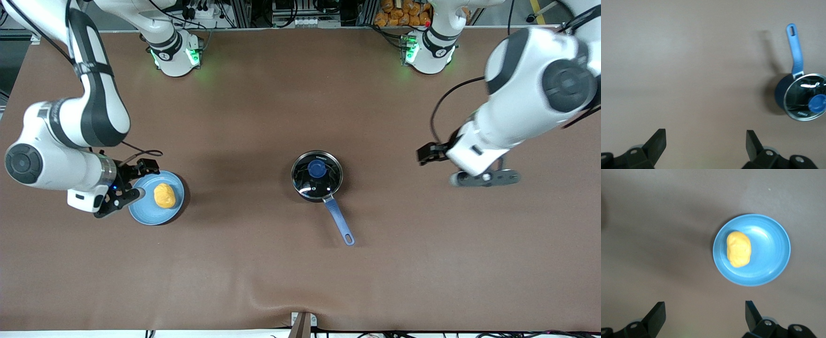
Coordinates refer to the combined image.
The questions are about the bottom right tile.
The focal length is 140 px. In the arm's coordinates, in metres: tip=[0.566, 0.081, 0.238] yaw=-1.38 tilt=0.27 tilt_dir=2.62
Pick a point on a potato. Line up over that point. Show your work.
Potato: pixel (738, 249)
Going straight down, the gripper lands at: (723, 250)
Gap right in the image ≈ 0.039 m
Gap up in the image ≈ 0.017 m
Image right, in the arm's axes = (cos(yaw), sin(yaw)) = (cos(-1.38), sin(-1.38)) = (0.190, -0.982)
Image up, in the arm's axes = (-sin(yaw), cos(yaw)) = (0.982, 0.190)
Move = gap right × image right + gap up × image up = 0.039 × (0.190, -0.982) + 0.017 × (0.982, 0.190) = (0.024, -0.035) m
New position = tip + move = (0.566, 0.081) + (0.024, -0.035) = (0.590, 0.046) m
Length of the move = √(0.024² + (-0.035)²) = 0.042 m
Lined up to begin with (within 0.02 m)? 0.042 ≥ 0.02, so no
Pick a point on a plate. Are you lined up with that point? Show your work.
Plate: pixel (773, 249)
Going straight down, the gripper lands at: (723, 250)
Gap right in the image ≈ 0.129 m
Gap up in the image ≈ 0.005 m
Image right, in the arm's axes = (cos(yaw), sin(yaw)) = (cos(-1.38), sin(-1.38)) = (0.190, -0.982)
Image up, in the arm's axes = (-sin(yaw), cos(yaw)) = (0.982, 0.190)
Move = gap right × image right + gap up × image up = 0.129 × (0.190, -0.982) + 0.005 × (0.982, 0.190) = (0.029, -0.126) m
New position = tip + move = (0.566, 0.081) + (0.029, -0.126) = (0.595, -0.045) m
Length of the move = √(0.029² + (-0.126)²) = 0.129 m
Lined up (within 0.02 m)? 0.129 ≥ 0.02, so no
